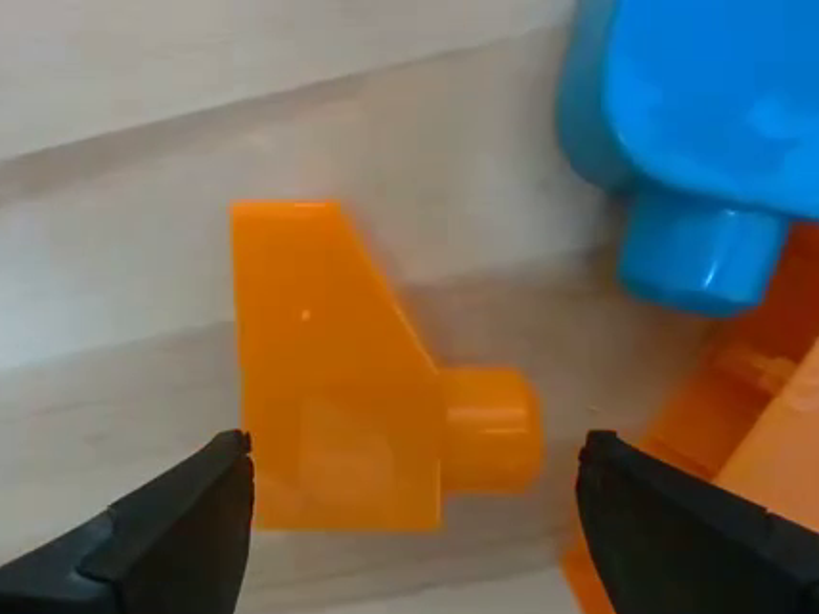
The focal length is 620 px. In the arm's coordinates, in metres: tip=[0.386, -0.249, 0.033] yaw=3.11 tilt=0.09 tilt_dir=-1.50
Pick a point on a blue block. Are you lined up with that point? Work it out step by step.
Blue block: at (756, 132)
Going straight down, the gripper lands at: (416, 445)
Offset right in the picture ≈ 0.054 m
Offset up in the picture ≈ 0.055 m
Picture right, in the arm's axes = (cos(yaw), sin(yaw)) = (cos(3.11), sin(3.11)) = (-1.000, 0.032)
Picture up, in the arm's axes = (-sin(yaw), cos(yaw)) = (-0.032, -1.000)
Move = offset right × picture right + offset up × picture up = 0.054 × (-1.000, 0.032) + 0.055 × (-0.032, -1.000) = (-0.056, -0.053) m
New position = tip + move = (0.386, -0.249) + (-0.056, -0.053) = (0.330, -0.302) m
Distance to move = √((-0.056)² + (-0.053)²) = 0.077 m
Lined up (within 0.02 m)? 0.077 ≥ 0.02, so no
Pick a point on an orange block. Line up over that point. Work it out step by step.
Orange block: at (339, 414)
Going straight down, the gripper lands at: (416, 445)
Offset right in the picture ≈ -0.014 m
Offset up in the picture ≈ 0.007 m
Picture right, in the arm's axes = (cos(yaw), sin(yaw)) = (cos(3.11), sin(3.11)) = (-1.000, 0.032)
Picture up, in the arm's axes = (-sin(yaw), cos(yaw)) = (-0.032, -1.000)
Move = offset right × picture right + offset up × picture up = -0.014 × (-1.000, 0.032) + 0.007 × (-0.032, -1.000) = (0.014, -0.007) m
New position = tip + move = (0.386, -0.249) + (0.014, -0.007) = (0.400, -0.256) m
Distance to move = √(0.014² + (-0.007)²) = 0.016 m
Lined up before moving (within 0.02 m)? 0.016 < 0.02, so yes
